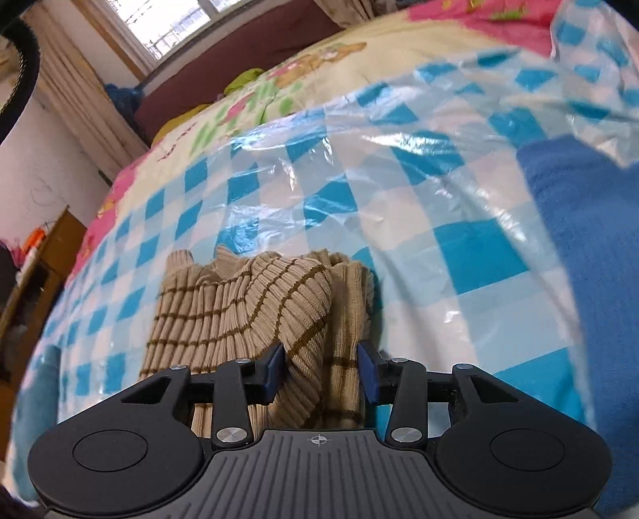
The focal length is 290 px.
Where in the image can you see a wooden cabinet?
[58, 246]

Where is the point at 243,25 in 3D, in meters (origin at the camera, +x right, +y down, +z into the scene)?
(-0.513, -1.639, 1.394)

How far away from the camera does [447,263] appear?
0.608ft

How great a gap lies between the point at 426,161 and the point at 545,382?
201 millimetres

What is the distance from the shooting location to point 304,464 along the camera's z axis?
0.049 metres

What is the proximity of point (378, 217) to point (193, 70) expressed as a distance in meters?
2.140

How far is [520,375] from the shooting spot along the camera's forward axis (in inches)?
4.96

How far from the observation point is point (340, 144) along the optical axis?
30.0 cm

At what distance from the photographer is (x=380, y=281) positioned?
0.200m

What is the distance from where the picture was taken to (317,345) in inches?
5.18

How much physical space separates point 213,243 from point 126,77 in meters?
2.422

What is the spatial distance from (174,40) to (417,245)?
260.2 centimetres

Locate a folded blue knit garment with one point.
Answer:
(590, 255)

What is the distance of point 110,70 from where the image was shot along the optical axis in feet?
4.872

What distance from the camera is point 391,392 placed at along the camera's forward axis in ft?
0.282

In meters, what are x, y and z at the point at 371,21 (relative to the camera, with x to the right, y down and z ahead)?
(0.186, -0.932, 0.788)

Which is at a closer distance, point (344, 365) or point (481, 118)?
point (344, 365)

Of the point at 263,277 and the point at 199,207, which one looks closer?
the point at 263,277
